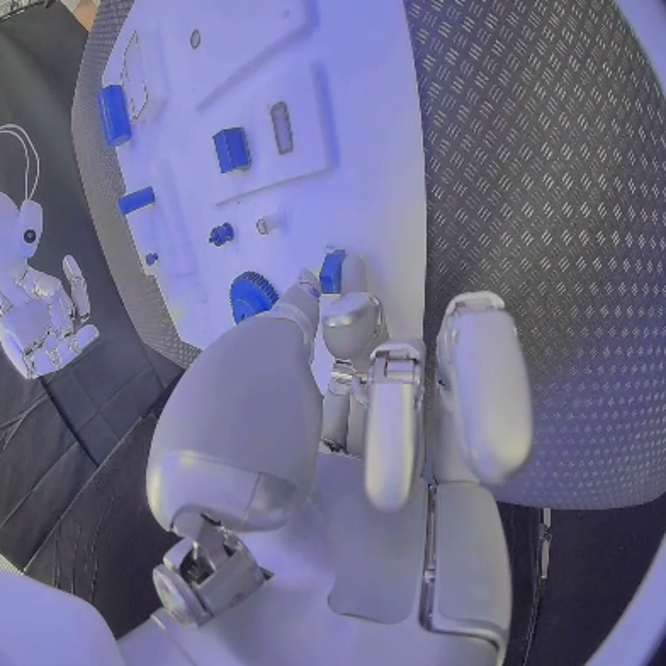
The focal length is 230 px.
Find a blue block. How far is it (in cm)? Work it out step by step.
Location: (230, 145)
Opposite edges: (228, 129), (236, 169)
Apparent size = sqrt((236 - 228)**2 + (169 - 129)**2) = 41 px
True size ~ 2.2 cm
Depth = focal length * true size / apparent size = 230 * 2.2 / 41 = 12.3 cm
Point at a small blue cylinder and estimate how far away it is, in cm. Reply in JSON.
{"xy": [133, 201], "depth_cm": 18.7}
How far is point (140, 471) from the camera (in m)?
0.717
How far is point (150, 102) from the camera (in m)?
0.143
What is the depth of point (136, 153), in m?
0.212
